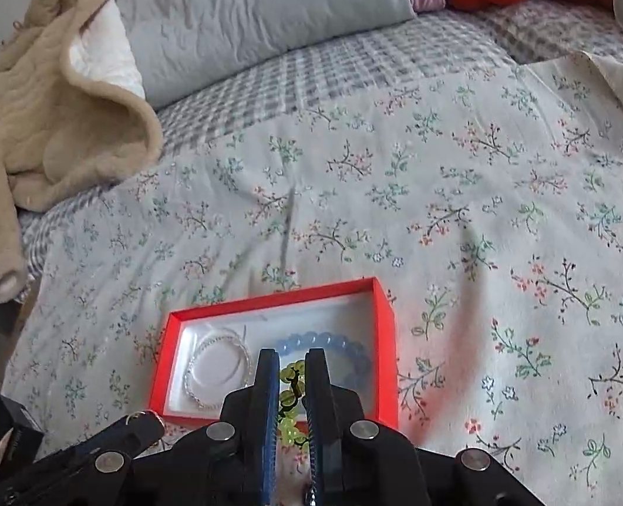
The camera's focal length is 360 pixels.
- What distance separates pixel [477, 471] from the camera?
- about 5.9 cm
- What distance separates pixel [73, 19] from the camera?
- about 61.2 cm
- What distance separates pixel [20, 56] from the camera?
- about 74.0 cm
